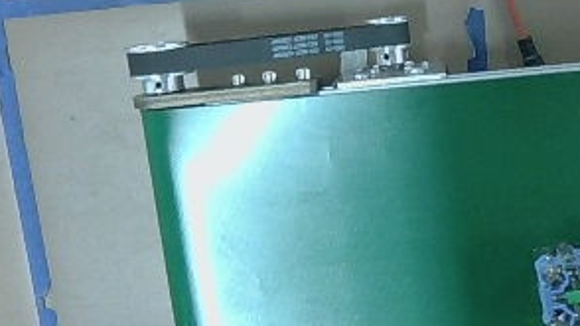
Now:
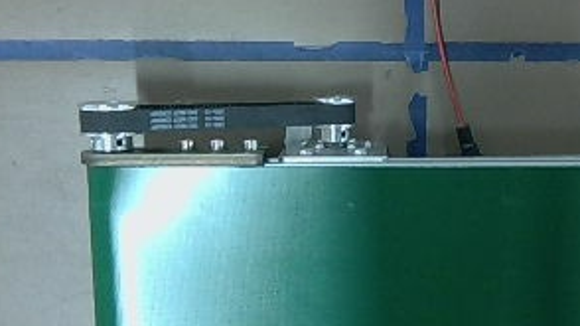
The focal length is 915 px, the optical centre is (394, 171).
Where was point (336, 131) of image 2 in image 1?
[391, 53]
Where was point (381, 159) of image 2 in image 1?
[439, 76]
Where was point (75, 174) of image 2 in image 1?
[133, 123]
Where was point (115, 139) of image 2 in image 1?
[166, 80]
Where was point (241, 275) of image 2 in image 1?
[307, 209]
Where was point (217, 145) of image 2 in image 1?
[270, 77]
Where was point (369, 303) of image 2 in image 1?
[441, 227]
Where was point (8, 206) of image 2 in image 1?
[72, 162]
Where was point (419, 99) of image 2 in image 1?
[475, 14]
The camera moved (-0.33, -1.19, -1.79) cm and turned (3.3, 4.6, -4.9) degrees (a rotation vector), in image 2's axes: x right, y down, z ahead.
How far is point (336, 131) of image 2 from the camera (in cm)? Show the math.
Same point in image 1: (391, 53)
Lens distortion: small
Corrected for the turn = (391, 53) rotated by (-3.3, -4.6, 4.9) degrees = (325, 103)
Parallax in y = 103 - 131 = -28 px
Pixels from centre = 103 - 171 = -68 px
Depth = (focal length · move down - pixels from centre · move ahead) / parallax = (915 · (-1.19) - (-68) · (-1.79)) / (-28) = (-1088.85 - 121.72) / (-28) = -1210.57 / (-28) = 43.2 cm
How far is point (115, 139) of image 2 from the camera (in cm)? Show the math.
Same point in image 1: (166, 80)
Lens distortion: small
Corrected for the turn = (166, 80) rotated by (-3.3, -4.6, 4.9) degrees = (94, 109)
Parallax in y = 109 - 139 = -30 px
Pixels from centre = 109 - 171 = -62 px
Depth = (focal length · move down - pixels from centre · move ahead) / parallax = (915 · (-1.19) - (-62) · (-1.79)) / (-30) = (-1088.85 - 110.98) / (-30) = -1199.83 / (-30) = 40.0 cm
